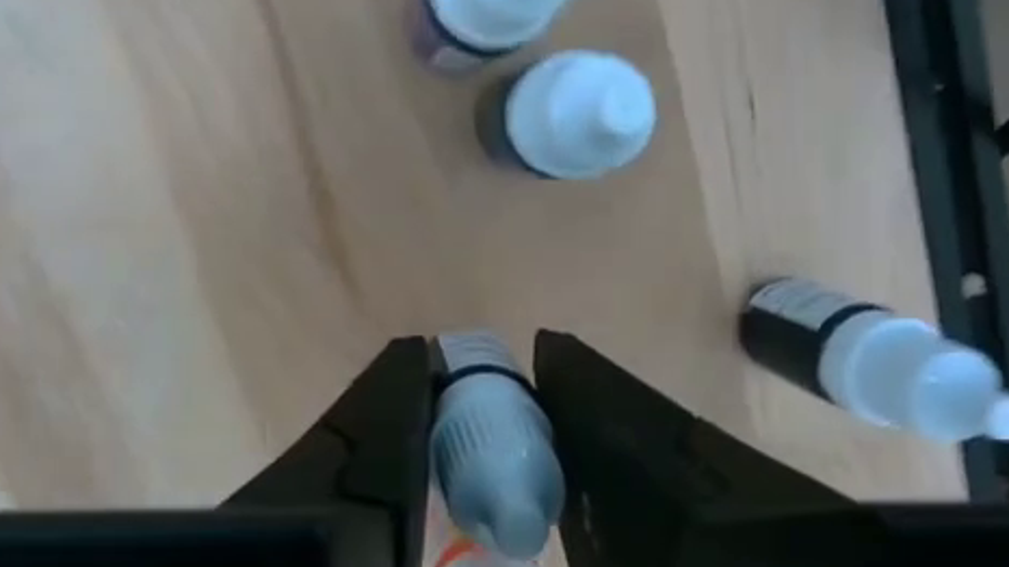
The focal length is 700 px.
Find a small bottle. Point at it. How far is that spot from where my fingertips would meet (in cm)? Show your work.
Where the fingertips would meet: at (475, 353), depth ≈ 11.0 cm
Small bottle: at (873, 360), depth ≈ 10.6 cm
Forward = object depth - fingertip depth = 10.6 - 11.0 = -0.4 cm
Right of the fingertips ≈ 6.0 cm
Down from the fingertips ≈ 0.1 cm
Total distance = √(forward² + right² + down²) = √((-0.4)² + 6.0² + 0.1²) = 6.0 cm
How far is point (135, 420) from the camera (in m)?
0.125
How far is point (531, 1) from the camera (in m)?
0.083
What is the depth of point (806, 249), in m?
0.137
